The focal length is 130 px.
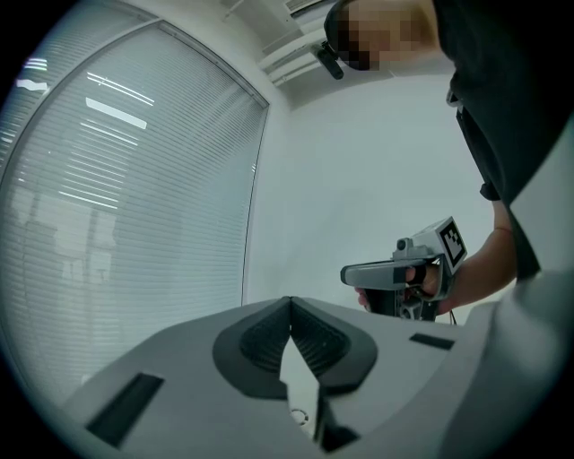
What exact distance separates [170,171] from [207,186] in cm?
17.2

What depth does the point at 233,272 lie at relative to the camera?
0.65 meters

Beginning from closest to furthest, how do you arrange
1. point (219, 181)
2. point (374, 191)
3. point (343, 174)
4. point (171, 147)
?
point (171, 147) < point (219, 181) < point (374, 191) < point (343, 174)

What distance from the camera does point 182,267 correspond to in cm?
45.0

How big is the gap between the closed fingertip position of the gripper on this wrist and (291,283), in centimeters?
73.8

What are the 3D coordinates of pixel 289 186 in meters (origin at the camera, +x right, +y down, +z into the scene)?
(0.014, -0.316, 0.964)

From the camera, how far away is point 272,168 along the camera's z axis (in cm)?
90.1

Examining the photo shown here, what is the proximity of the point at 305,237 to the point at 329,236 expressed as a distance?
0.15m

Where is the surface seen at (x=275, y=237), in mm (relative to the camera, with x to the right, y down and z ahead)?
(-76, 53, 880)

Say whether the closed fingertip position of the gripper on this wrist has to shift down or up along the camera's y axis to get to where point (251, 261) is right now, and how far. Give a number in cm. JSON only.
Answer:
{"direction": "down", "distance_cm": 12.3}

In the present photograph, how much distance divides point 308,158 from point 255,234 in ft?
2.25

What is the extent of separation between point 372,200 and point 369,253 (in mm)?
292

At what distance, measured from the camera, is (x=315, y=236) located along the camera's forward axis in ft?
2.54

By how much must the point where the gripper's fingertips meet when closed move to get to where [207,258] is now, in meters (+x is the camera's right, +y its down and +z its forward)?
(-0.363, 0.079, 0.435)

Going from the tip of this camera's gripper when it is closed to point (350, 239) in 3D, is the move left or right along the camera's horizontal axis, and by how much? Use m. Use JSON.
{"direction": "right", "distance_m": 0.330}

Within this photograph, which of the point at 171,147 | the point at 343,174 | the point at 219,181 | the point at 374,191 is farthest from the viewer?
the point at 343,174

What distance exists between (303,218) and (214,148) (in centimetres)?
63.2

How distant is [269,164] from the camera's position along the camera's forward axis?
875 mm

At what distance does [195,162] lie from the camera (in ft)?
1.64

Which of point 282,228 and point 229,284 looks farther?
point 282,228

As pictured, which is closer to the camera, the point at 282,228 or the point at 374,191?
the point at 374,191

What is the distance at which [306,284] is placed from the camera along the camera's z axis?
74.8 cm

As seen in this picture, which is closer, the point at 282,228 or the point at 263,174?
the point at 263,174

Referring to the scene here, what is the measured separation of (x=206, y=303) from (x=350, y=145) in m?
1.25

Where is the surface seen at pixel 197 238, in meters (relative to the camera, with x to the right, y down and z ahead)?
(-0.380, 0.042, 0.513)

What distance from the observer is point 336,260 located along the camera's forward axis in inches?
26.97

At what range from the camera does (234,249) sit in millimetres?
664
